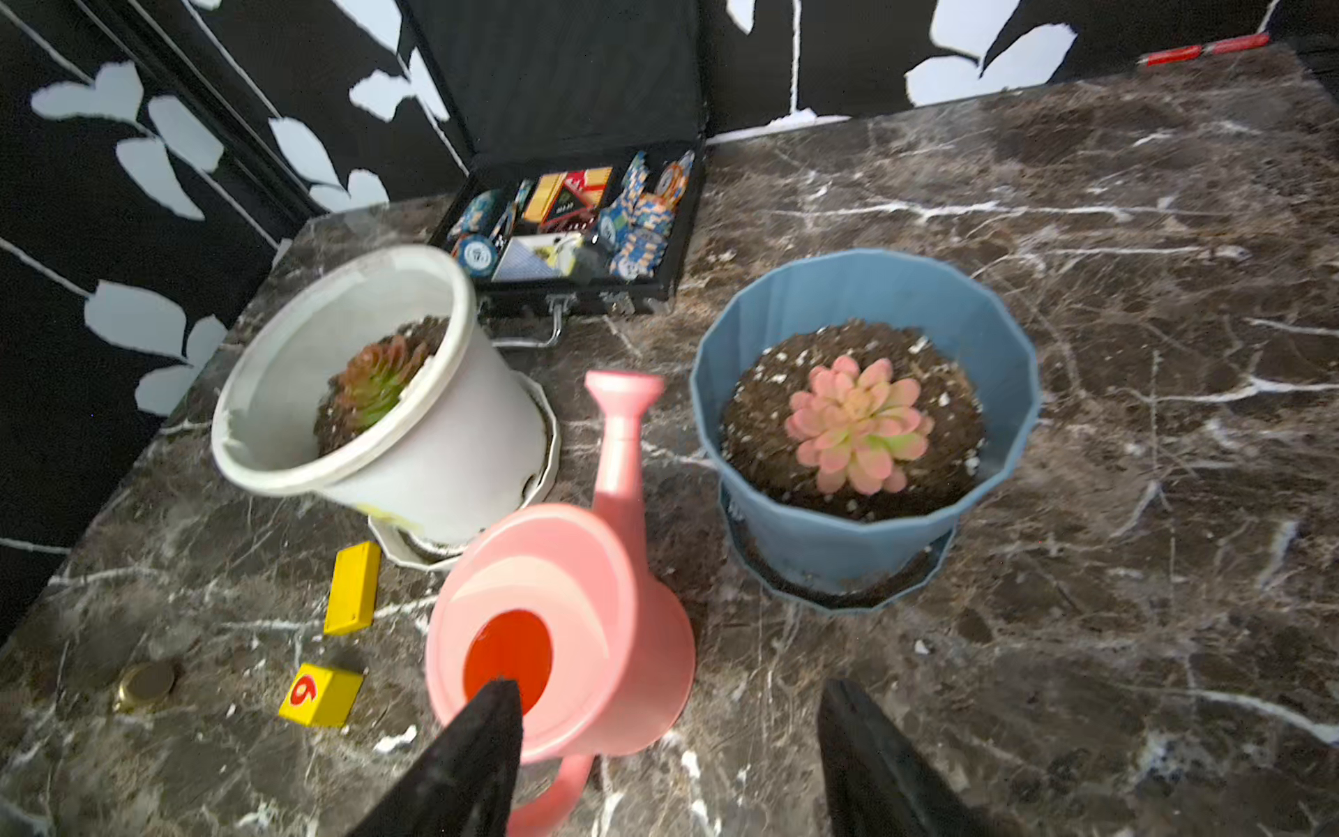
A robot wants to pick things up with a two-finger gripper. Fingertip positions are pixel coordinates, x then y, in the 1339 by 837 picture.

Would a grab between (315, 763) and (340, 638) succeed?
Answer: Yes

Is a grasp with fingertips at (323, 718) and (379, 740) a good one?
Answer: No

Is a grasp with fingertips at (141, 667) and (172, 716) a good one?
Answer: Yes

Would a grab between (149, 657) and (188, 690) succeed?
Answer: Yes

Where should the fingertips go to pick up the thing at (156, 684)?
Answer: [[118, 734], [188, 645]]

